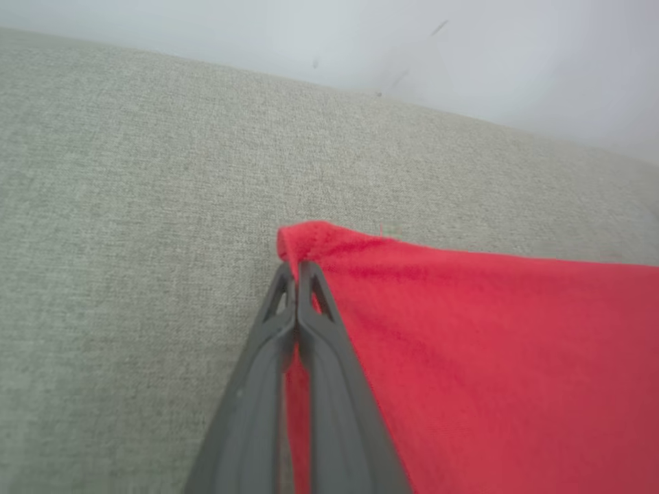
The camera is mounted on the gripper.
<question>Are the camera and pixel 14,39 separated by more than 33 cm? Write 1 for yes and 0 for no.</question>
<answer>0</answer>
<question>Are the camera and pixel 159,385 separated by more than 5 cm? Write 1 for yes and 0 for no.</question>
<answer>1</answer>
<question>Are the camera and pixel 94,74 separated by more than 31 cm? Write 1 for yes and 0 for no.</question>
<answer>0</answer>
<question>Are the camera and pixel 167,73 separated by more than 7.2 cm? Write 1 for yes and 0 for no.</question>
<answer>1</answer>
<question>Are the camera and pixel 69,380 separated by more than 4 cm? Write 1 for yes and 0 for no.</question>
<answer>1</answer>
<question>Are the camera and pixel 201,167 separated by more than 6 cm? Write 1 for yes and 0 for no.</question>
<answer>1</answer>
